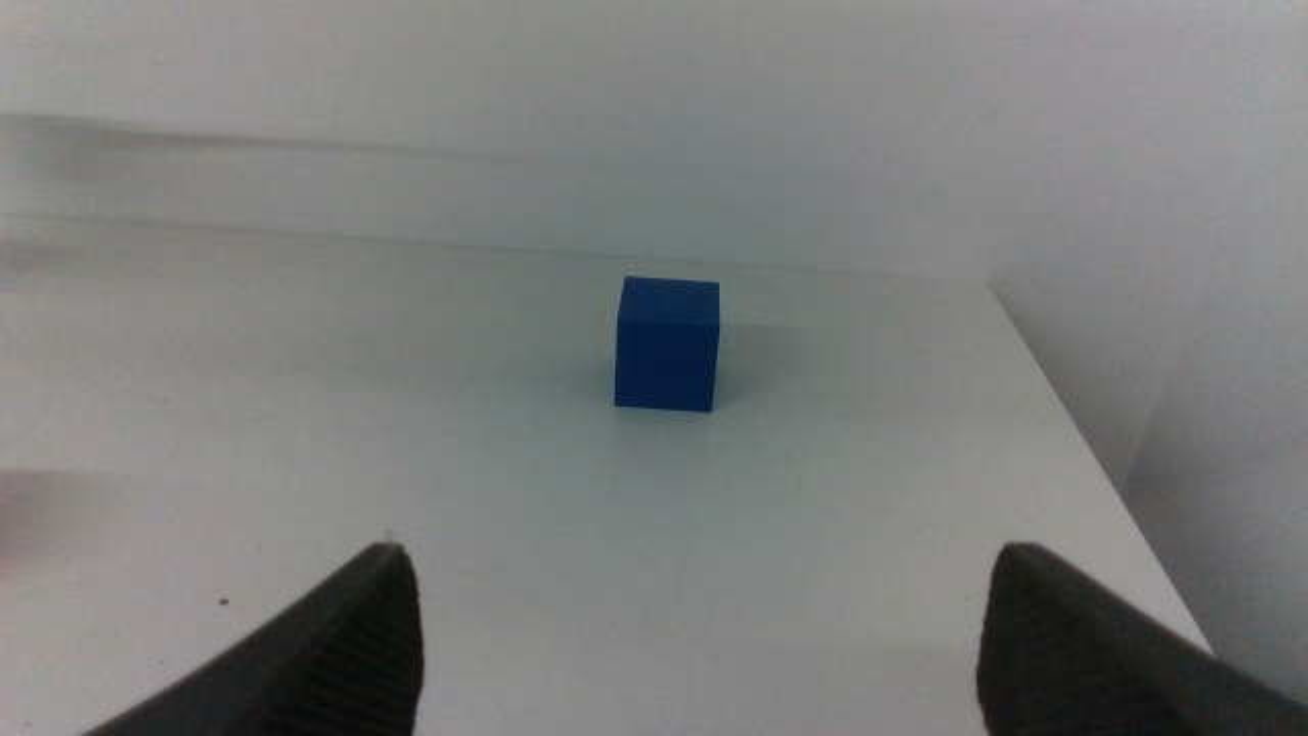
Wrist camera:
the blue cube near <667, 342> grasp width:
5 centimetres.
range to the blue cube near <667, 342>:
46 centimetres.
